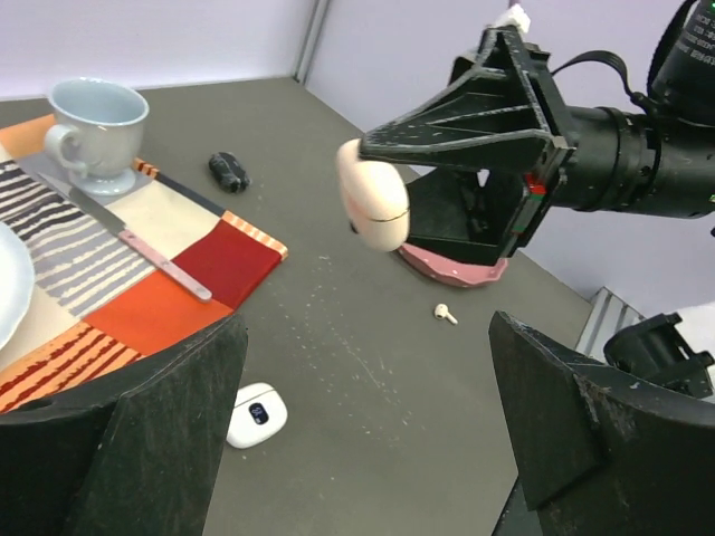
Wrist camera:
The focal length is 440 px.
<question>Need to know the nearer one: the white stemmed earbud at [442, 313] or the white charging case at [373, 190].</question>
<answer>white charging case</answer>
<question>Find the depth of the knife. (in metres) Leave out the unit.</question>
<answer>0.447</answer>
